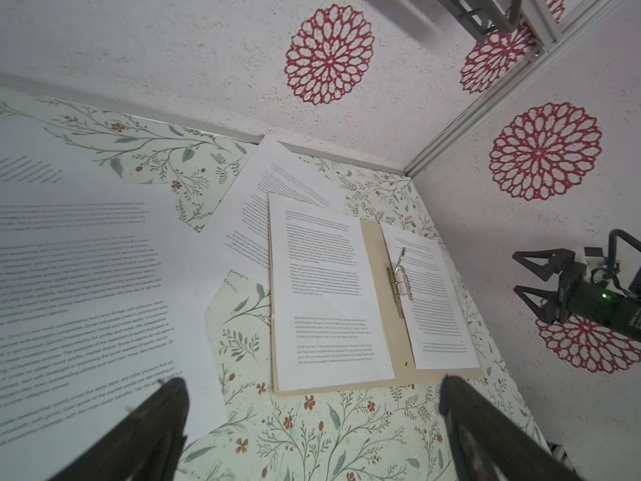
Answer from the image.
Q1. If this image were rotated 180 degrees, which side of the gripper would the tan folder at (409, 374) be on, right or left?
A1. left

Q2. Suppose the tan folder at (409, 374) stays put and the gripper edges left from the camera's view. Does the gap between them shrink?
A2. no

